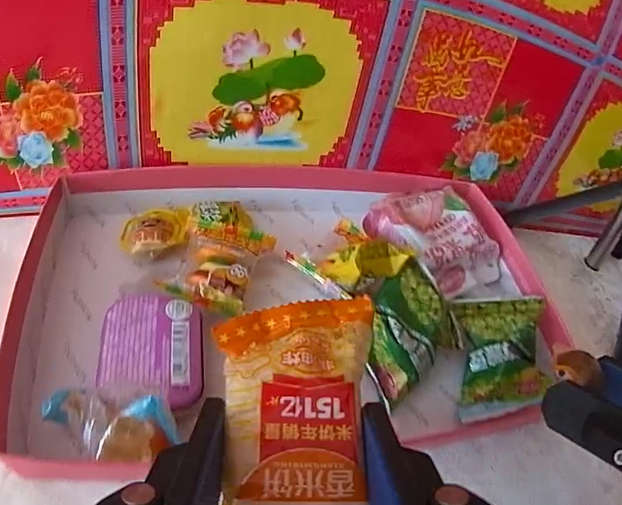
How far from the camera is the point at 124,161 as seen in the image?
24.1 cm

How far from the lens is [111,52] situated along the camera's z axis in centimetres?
19.3

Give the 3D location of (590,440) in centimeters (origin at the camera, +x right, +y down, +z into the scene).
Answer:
(9.3, 5.9, 11.2)

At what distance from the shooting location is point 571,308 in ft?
0.92

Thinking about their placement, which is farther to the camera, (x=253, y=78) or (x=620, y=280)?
(x=620, y=280)

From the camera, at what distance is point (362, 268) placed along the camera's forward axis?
0.657ft

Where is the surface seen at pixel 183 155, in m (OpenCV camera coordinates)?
(-0.075, -0.059, 0.248)

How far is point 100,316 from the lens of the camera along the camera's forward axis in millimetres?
200

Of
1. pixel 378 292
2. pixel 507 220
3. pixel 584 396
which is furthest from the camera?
pixel 507 220

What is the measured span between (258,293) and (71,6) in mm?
183

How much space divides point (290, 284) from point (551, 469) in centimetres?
17.9

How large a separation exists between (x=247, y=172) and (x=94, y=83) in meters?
0.11

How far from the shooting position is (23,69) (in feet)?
0.60

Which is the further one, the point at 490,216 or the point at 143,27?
the point at 490,216

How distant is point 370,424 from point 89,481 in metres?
0.12

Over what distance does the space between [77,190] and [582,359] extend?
0.28 metres

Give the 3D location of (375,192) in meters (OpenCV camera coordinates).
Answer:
(0.043, -0.041, 0.288)

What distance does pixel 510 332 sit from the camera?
8.08 inches

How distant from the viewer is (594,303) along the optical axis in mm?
292

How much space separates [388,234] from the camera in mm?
251

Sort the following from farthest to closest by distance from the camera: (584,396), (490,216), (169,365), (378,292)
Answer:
(490,216) > (378,292) > (169,365) > (584,396)

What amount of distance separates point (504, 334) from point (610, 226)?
0.529 ft

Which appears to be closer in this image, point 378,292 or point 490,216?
point 378,292
